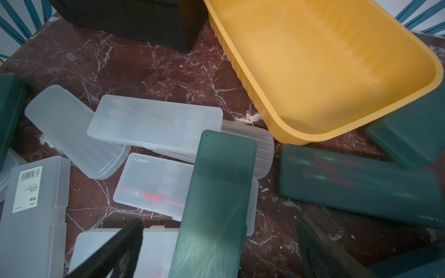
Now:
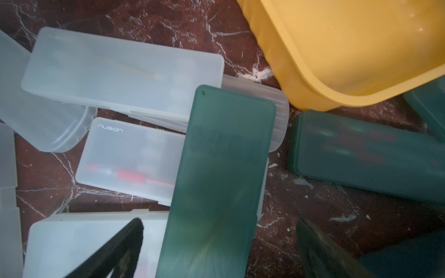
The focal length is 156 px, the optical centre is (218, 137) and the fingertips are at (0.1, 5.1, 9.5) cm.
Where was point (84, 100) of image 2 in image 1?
[125, 141]
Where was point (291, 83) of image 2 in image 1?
[272, 124]
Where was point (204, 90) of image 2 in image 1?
[207, 133]
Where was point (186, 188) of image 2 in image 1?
[193, 204]
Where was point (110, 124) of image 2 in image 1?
[141, 157]
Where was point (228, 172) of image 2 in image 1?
[224, 191]
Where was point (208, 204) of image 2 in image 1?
[209, 217]
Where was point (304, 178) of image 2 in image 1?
[292, 201]
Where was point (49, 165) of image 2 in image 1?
[92, 189]
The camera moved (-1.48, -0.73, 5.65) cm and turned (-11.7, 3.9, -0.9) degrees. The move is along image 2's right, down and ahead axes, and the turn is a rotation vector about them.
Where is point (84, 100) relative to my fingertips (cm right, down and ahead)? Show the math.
Same point in image 1: (125, 141)
Lens distortion: small
Without the rotation = (125, 141) rotated by (11.7, -3.9, 0.9) degrees = (108, 107)
Parallax in x = 108 - 84 = 24 px
Pixels from centre = 108 - 218 = -110 px
Depth = (focal length × move right - pixels from centre × move ahead) / parallax = (156 × (-1.48) - (-110) × 5.65) / 24 = (-230.88 - (-621.5)) / 24 = 390.62 / 24 = 16.3 cm
Right of the camera ≈ -14.0 cm
Down from the camera ≈ -3.5 cm
From the fingertips = (right, down, depth) - fingertips = (-14.0, -3.5, 16.3) - (0.1, 5.1, 9.5) = (-14.1, -8.6, 6.8) cm
If I closed now, would that point be between the fingertips? no
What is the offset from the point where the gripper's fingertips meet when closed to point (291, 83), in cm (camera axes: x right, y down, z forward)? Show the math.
Same point in image 1: (272, 124)
Lens distortion: small
Without the rotation = (272, 124) rotated by (11.7, -3.9, 0.9) degrees = (263, 92)
Parallax in x = 263 - 291 = -28 px
Pixels from centre = 263 - 218 = 45 px
Depth = (focal length × move right - pixels from centre × move ahead) / parallax = (156 × (-1.48) - 45 × 5.65) / (-28) = (-230.88 - 254.25) / (-28) = -485.13 / (-28) = 17.3 cm
Right of the camera ≈ 8.1 cm
Down from the camera ≈ -5.5 cm
From the fingertips = (right, down, depth) - fingertips = (8.1, -5.5, 17.3) - (0.1, 5.1, 9.5) = (8.0, -10.6, 7.8) cm
If I closed now, would that point be between the fingertips? no
